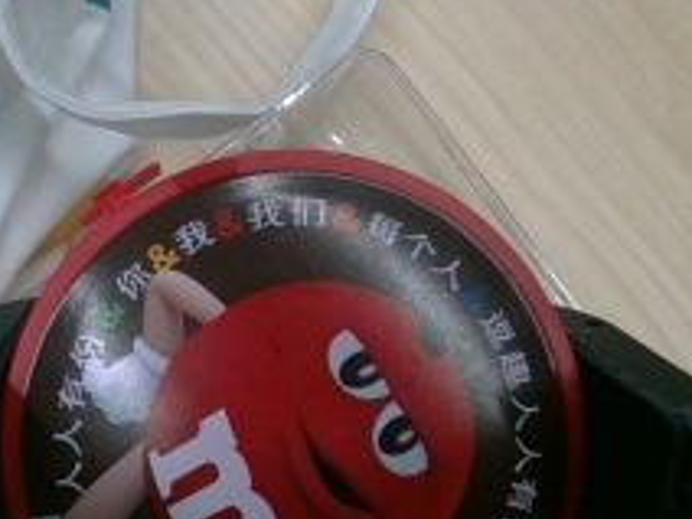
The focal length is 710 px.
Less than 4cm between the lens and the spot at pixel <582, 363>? no
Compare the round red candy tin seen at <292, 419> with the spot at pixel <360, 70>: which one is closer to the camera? the round red candy tin seen at <292, 419>
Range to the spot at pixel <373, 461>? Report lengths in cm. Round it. approximately 8cm
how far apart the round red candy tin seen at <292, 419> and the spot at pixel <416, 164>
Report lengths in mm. approximately 206mm
